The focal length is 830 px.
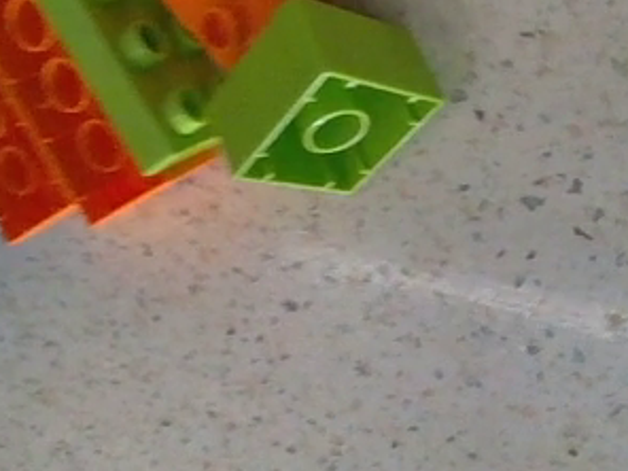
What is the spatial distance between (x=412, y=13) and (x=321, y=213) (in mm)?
53

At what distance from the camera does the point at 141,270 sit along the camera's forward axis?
0.24m

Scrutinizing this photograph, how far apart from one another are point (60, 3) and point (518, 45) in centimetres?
9.3

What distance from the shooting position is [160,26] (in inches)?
7.15

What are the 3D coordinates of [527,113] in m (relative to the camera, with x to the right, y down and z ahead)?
(0.042, -0.024, 0.164)

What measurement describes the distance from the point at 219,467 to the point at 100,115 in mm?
115

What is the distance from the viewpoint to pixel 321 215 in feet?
0.65

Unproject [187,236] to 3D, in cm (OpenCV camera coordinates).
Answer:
(-3.3, 0.0, 22.2)

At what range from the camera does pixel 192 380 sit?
0.797 ft

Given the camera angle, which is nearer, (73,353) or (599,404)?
(599,404)

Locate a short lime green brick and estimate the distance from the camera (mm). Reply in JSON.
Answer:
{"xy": [323, 111], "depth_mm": 155}

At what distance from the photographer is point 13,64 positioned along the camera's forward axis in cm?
20.0

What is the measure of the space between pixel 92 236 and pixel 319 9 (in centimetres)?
11.7

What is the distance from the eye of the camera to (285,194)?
0.20 m

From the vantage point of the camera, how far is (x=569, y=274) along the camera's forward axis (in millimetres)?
173

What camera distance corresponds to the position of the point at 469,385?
196mm

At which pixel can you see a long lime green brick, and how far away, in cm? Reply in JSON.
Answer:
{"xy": [105, 22], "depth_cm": 17.2}

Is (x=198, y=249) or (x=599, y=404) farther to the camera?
(x=198, y=249)

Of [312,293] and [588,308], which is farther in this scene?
[312,293]
